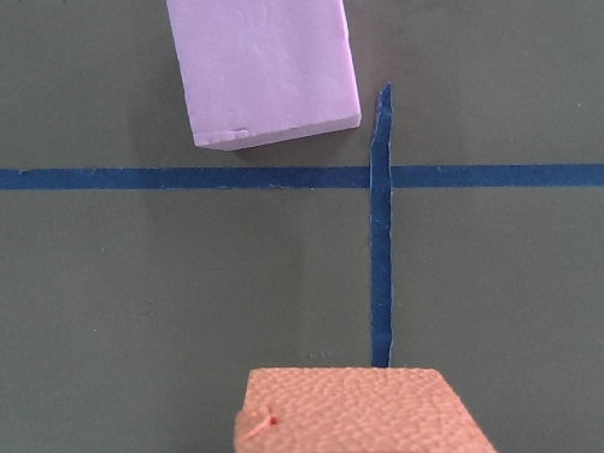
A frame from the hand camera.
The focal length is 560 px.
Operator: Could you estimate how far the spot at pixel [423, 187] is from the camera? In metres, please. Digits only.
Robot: 0.248
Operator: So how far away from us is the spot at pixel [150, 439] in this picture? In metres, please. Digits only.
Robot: 0.269
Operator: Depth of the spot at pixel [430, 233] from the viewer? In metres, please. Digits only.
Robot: 0.250
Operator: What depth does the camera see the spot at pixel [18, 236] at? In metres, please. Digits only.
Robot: 0.265
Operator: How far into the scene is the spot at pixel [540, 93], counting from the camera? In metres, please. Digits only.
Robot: 0.240
